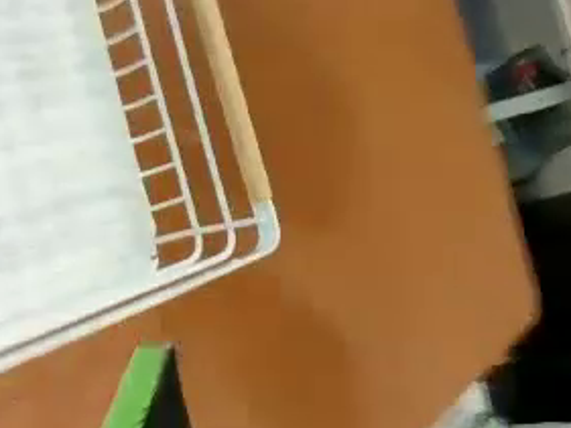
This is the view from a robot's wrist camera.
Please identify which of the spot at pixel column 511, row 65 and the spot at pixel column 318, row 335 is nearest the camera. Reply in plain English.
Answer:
In the comparison between the spot at pixel column 511, row 65 and the spot at pixel column 318, row 335, the closer to the camera is the spot at pixel column 318, row 335.
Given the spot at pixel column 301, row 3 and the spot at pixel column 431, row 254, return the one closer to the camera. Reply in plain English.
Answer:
Of the two, the spot at pixel column 301, row 3 and the spot at pixel column 431, row 254, the one nearest the camera is the spot at pixel column 301, row 3.
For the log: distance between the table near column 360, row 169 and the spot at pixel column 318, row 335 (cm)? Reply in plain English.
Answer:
distance from the table near column 360, row 169 to the spot at pixel column 318, row 335 is roughly 19.7 cm
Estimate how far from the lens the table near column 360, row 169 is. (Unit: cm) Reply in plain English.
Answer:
From where the picture was taken, the table near column 360, row 169 is about 77.6 cm away.
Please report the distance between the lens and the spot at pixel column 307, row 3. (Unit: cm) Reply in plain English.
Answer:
The camera is separated from the spot at pixel column 307, row 3 by 75.6 cm.
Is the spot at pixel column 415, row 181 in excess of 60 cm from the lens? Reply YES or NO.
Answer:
YES
